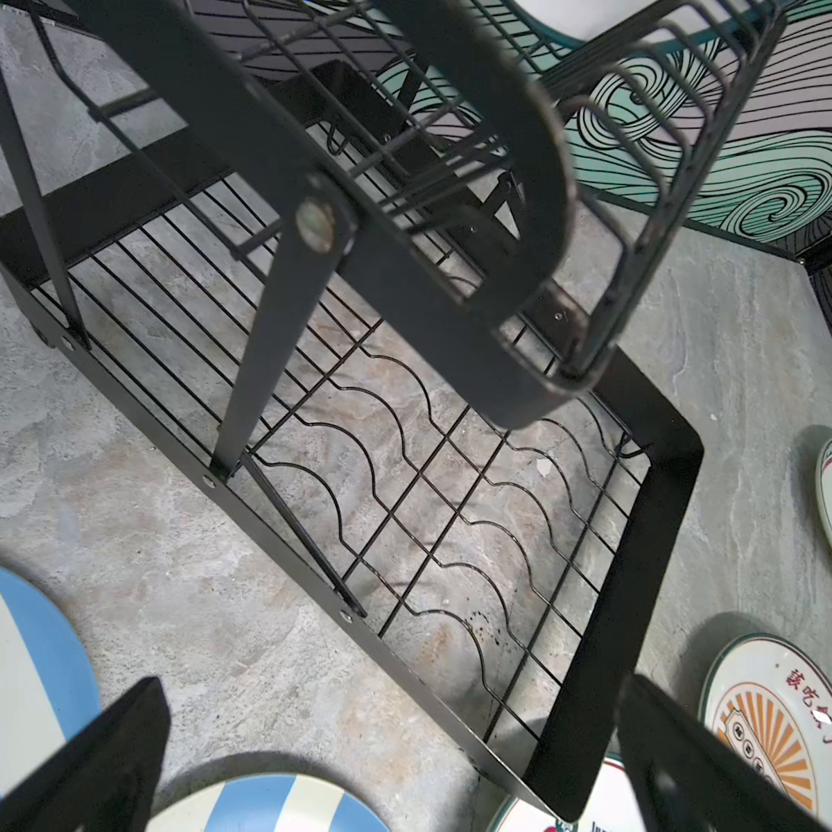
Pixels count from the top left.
In the wrist camera view, aligning the jaws with the dish rack near x=293, y=281 takes a move of 0.020 metres left and 0.069 metres up.
For the fingertips to be even with the dish rack near x=293, y=281, the arm must advance 0.035 metres.
